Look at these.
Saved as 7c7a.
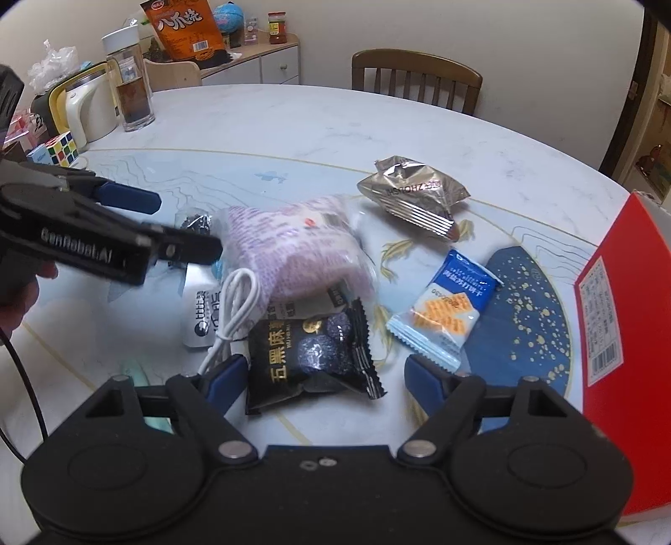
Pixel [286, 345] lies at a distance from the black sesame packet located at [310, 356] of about 1.4 centimeters.
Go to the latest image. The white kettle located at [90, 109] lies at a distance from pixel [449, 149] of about 60.8 centimeters.
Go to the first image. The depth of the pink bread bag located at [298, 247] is 15.4 centimeters.
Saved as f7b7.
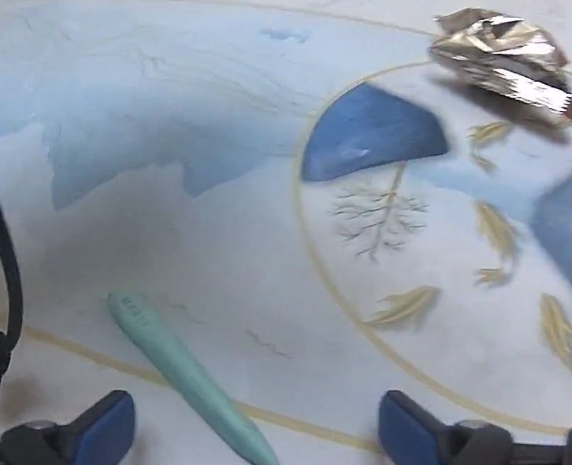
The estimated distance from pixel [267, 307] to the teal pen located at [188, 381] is 4.4 centimeters.
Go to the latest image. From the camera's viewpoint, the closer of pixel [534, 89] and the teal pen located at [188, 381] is the teal pen located at [188, 381].
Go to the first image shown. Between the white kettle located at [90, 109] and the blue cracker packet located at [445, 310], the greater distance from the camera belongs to the white kettle.
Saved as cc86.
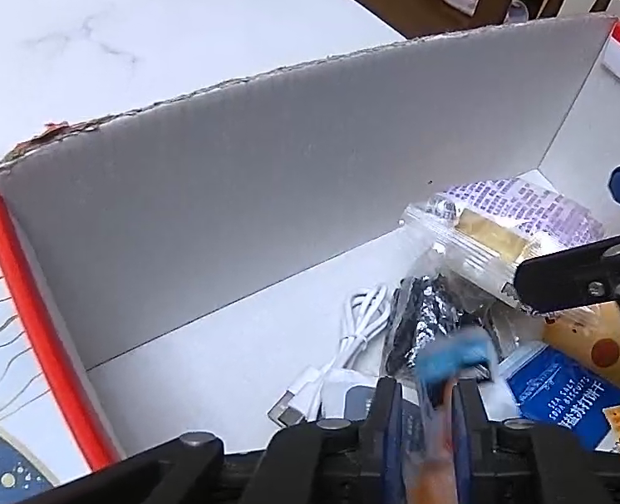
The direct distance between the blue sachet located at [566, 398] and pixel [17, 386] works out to 20.8 centimeters.
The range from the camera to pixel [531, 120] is 29.1 centimeters.
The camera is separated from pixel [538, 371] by 21.9 centimeters.
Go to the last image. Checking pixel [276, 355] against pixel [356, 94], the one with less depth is pixel [356, 94].
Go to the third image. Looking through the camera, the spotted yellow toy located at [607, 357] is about 22.2 centimeters away.
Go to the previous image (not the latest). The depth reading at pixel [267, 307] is 20.5 centimeters.
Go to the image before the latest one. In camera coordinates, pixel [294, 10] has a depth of 37.0 centimeters.
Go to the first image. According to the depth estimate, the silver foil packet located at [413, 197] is 22.7 centimeters from the camera.
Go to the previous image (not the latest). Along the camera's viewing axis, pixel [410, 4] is 38.3 centimeters out.
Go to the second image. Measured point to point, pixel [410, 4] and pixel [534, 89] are 16.2 centimeters apart.
